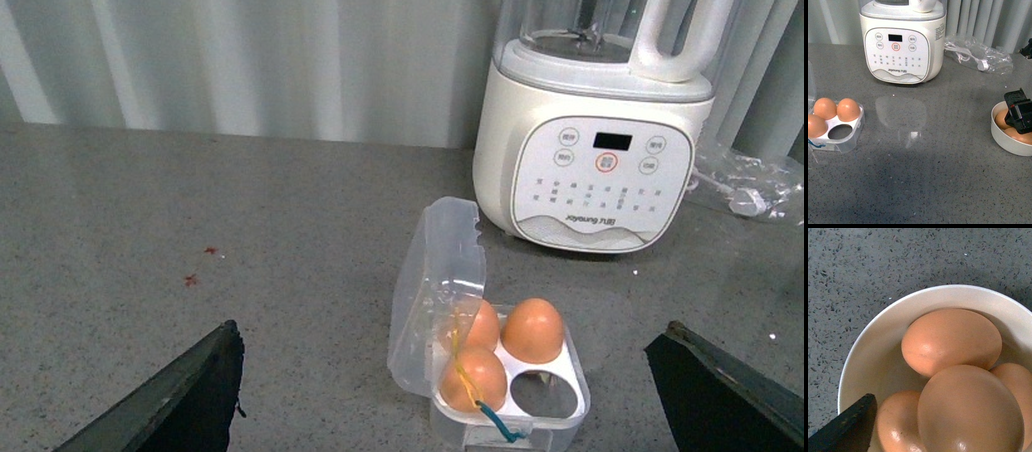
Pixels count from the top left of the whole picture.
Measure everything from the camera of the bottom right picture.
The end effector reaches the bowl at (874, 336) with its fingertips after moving 4.2 cm to the left, 1.9 cm up and 2.7 cm forward.
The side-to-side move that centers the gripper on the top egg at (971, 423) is 0.3 cm to the right.
